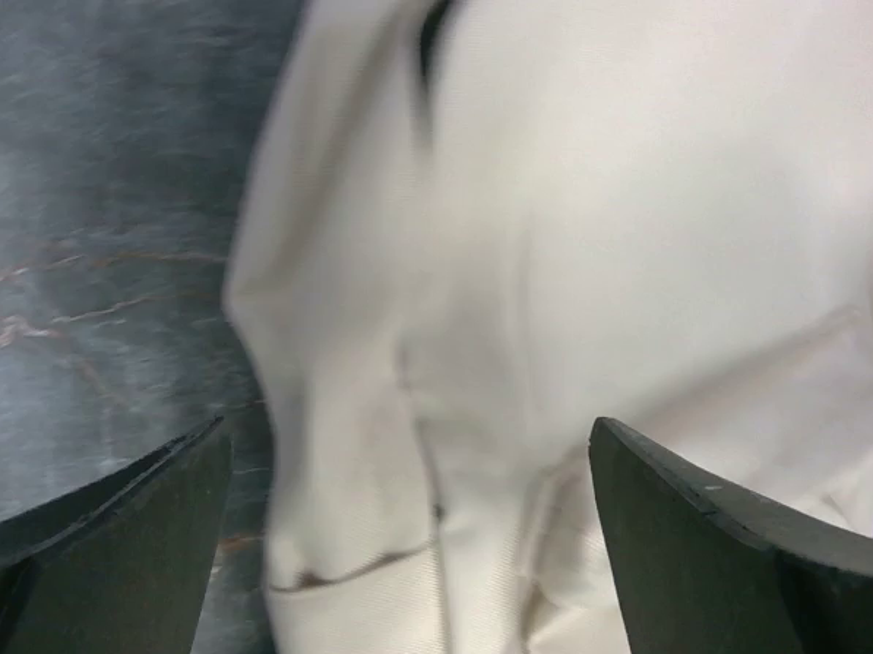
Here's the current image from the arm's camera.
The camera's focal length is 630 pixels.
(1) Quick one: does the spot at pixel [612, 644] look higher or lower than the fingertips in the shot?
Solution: lower
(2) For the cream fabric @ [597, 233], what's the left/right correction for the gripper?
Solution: 6.1 centimetres to the right
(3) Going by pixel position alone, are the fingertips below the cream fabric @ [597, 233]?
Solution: yes
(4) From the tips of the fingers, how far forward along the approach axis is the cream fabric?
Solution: 8.1 centimetres
